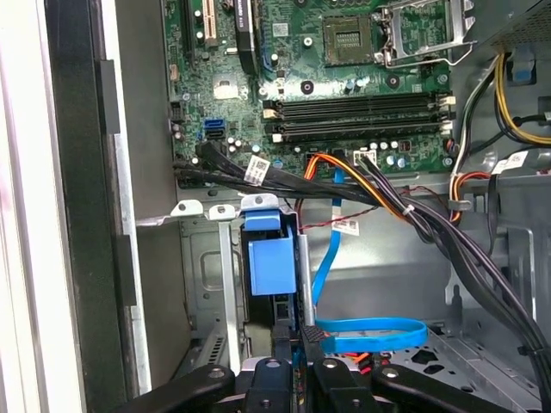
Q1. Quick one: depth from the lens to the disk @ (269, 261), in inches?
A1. 6 in

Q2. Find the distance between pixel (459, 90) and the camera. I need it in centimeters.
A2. 31 cm

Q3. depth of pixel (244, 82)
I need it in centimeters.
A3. 30 cm

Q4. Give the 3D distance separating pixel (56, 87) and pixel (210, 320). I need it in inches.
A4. 9 in

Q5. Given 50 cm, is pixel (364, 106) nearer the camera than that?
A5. Yes

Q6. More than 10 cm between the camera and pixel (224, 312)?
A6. Yes

